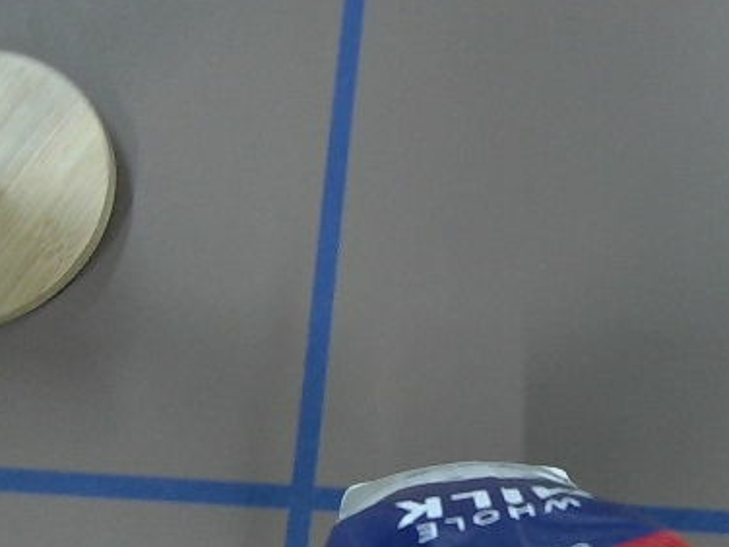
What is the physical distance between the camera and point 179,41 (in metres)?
0.47

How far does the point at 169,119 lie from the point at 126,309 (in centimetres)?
9.6

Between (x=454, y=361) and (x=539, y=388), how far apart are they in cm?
4.1

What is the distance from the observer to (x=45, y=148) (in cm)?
44.1

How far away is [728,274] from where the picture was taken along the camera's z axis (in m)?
0.42

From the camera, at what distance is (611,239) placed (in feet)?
1.39

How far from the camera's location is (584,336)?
0.41 meters

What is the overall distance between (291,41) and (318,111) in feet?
0.13

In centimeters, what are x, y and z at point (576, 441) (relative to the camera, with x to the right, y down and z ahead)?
(9.7, 7.7, 40.2)

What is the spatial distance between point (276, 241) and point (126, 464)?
122 millimetres

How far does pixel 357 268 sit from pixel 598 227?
117mm

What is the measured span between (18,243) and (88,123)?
65 millimetres

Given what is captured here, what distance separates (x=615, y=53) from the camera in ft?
1.47

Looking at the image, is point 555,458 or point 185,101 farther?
point 185,101

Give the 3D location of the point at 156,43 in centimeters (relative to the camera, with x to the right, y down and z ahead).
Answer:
(-10.3, -11.4, 46.6)

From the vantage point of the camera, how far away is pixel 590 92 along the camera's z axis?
44.4 centimetres

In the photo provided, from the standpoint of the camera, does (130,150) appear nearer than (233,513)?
No

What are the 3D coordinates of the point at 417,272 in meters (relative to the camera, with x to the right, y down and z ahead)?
(0.025, 0.000, 0.427)

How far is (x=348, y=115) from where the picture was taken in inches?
17.67

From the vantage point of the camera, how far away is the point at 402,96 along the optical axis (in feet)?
1.48
